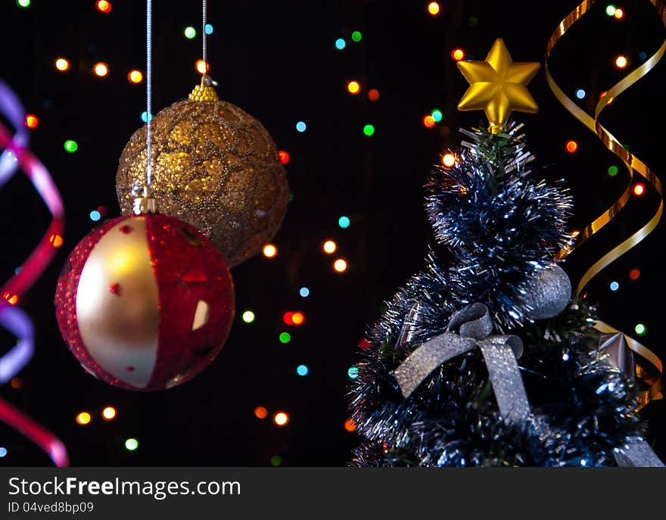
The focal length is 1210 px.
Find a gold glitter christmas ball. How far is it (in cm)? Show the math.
Position in the image: (210, 173)
Opposite edges: (144, 126), (279, 225)
Apparent size = sqrt((279 - 144)**2 + (225 - 126)**2) = 167 px
Physical size ~ 7.9 cm
Distance from the camera = focal length * physical size / apparent size = 1210 * 7.9 / 167 = 57.2 cm
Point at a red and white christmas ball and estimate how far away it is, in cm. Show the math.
Position in the image: (144, 302)
Opposite edges: (60, 328), (229, 276)
Apparent size = sqrt((229 - 60)**2 + (328 - 276)**2) = 177 px
Physical size ~ 7.0 cm
Distance from the camera = focal length * physical size / apparent size = 1210 * 7.0 / 177 = 47.9 cm
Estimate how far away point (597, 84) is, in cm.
78.6
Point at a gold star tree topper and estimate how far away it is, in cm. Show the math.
Position in the image: (498, 86)
Opposite edges: (496, 39), (499, 131)
Apparent size = sqrt((499 - 496)**2 + (131 - 39)**2) = 92 px
Physical size ~ 4.6 cm
Distance from the camera = focal length * physical size / apparent size = 1210 * 4.6 / 92 = 60.5 cm
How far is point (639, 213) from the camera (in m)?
0.791
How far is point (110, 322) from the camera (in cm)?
47.0
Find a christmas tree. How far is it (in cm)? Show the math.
Position in the image: (496, 322)
Opposite edges: (493, 46), (499, 464)
Apparent size = sqrt((499 - 493)**2 + (464 - 46)**2) = 418 px
Physical size ~ 19.4 cm
Distance from the camera = focal length * physical size / apparent size = 1210 * 19.4 / 418 = 56.2 cm
